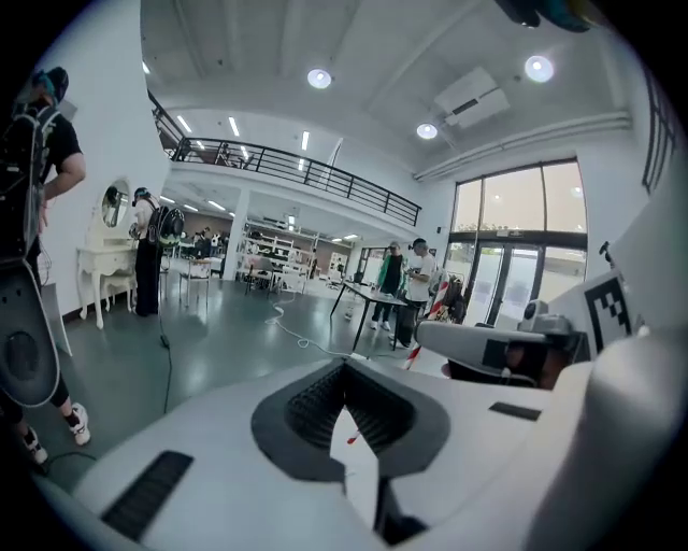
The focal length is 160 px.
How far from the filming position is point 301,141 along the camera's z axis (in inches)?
212.15

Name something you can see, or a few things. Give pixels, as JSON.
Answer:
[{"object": "straw", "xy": [414, 354]}]

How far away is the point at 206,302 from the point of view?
2.21m

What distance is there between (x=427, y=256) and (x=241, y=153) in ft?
19.28

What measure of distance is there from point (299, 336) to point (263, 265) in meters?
2.17

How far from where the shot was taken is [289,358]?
1.61m

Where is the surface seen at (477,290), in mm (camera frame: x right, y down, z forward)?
(3334, 301, 3283)

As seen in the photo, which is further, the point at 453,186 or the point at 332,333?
the point at 453,186

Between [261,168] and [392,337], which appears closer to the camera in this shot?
[392,337]

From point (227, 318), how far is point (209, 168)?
4.02m

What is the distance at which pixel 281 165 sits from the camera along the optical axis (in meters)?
3.98

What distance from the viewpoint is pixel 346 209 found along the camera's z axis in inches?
171.47

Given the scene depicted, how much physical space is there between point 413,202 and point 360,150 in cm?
258.5

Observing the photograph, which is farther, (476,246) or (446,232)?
(446,232)

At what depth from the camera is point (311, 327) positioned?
2526 mm

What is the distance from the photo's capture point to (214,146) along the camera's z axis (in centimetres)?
320.2

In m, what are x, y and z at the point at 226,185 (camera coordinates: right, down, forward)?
(-3.030, -2.428, 3.403)

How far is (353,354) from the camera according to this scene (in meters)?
1.94
